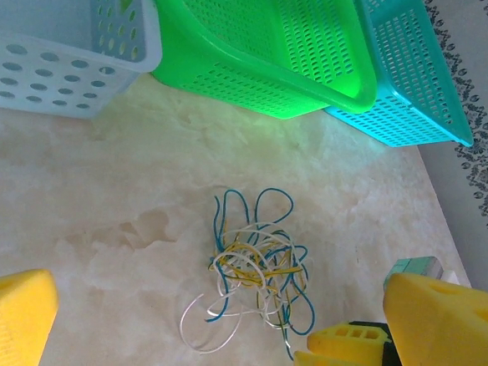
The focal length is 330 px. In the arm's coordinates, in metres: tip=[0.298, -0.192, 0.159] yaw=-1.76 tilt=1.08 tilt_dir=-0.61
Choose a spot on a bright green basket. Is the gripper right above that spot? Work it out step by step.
Bright green basket: at (265, 39)
Spot straight below the gripper: (70, 312)
Gap right in the image ≈ 0.165 m
Gap up in the image ≈ 0.327 m
Image right, in the arm's axes = (cos(yaw), sin(yaw)) = (cos(-1.76), sin(-1.76)) = (-0.188, -0.982)
Image up, in the arm's axes = (-sin(yaw), cos(yaw)) = (0.982, -0.188)
Move = gap right · image right + gap up · image up = 0.165 · (-0.188, -0.982) + 0.327 · (0.982, -0.188) = (0.290, -0.224) m
Goal = tip + move = (0.298, -0.192) + (0.290, -0.224) = (0.588, -0.416) m
Length of the move = √(0.290² + (-0.224)²) = 0.366 m
Lined up (within 0.02 m)? 0.366 ≥ 0.02, so no
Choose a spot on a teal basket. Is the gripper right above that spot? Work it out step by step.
Teal basket: at (417, 110)
Spot straight below the gripper: (70, 312)
Gap right in the image ≈ 0.309 m
Gap up in the image ≈ 0.224 m
Image right, in the arm's axes = (cos(yaw), sin(yaw)) = (cos(-1.76), sin(-1.76)) = (-0.188, -0.982)
Image up, in the arm's axes = (-sin(yaw), cos(yaw)) = (0.982, -0.188)
Move = gap right · image right + gap up · image up = 0.309 · (-0.188, -0.982) + 0.224 · (0.982, -0.188) = (0.162, -0.346) m
Goal = tip + move = (0.298, -0.192) + (0.162, -0.346) = (0.460, -0.538) m
Length of the move = √(0.162² + (-0.346)²) = 0.382 m
Lined up (within 0.02 m)? 0.382 ≥ 0.02, so no
